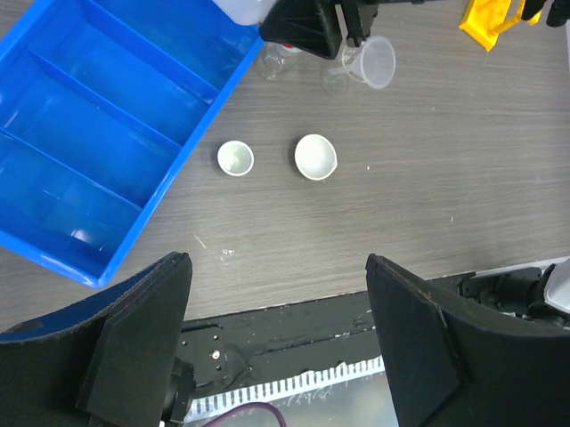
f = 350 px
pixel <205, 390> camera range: 453 millimeters
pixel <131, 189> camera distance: 429 millimeters
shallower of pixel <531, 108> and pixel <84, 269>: pixel <84, 269>
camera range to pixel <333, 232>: 526 millimeters
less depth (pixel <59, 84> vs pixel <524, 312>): pixel <59, 84>
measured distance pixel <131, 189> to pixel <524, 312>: 628 millimeters
